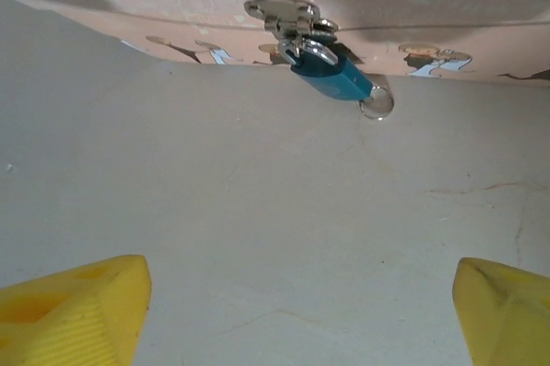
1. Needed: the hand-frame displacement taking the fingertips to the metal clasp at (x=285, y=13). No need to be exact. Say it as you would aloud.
Left one centimetre, up six centimetres, forward five centimetres
